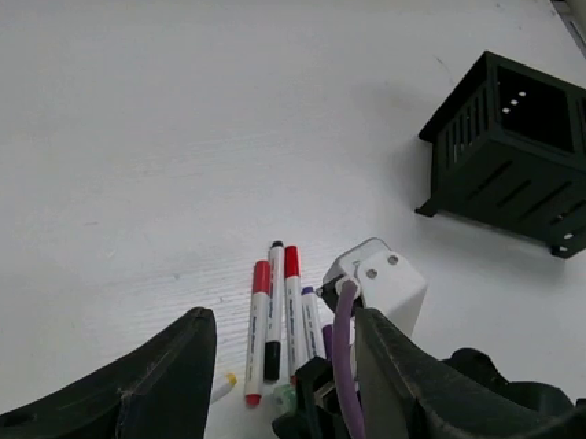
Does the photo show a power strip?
No.

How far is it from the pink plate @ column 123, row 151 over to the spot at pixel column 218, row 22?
I'd need a view that shows the pink plate, and this one doesn't.

